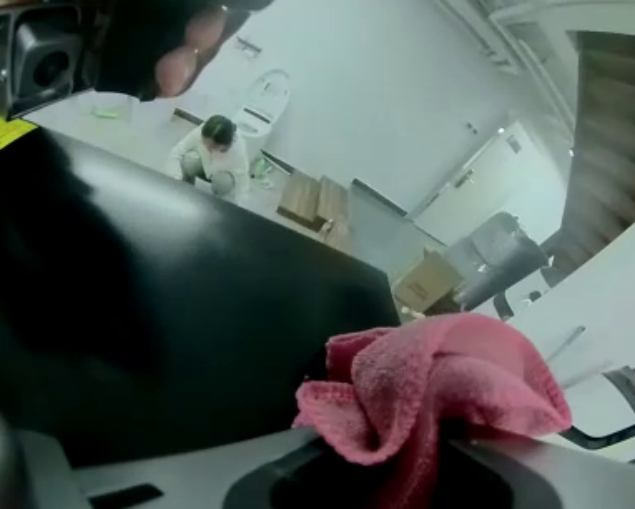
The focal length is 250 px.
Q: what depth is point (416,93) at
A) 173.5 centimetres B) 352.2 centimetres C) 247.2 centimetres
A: C)
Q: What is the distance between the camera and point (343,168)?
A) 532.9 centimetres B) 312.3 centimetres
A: B)
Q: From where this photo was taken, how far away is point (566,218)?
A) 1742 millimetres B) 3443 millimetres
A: A)
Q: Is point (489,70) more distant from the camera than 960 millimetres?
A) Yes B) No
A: A)
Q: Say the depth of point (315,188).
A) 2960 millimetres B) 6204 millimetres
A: A)
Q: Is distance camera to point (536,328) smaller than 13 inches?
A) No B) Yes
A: A)
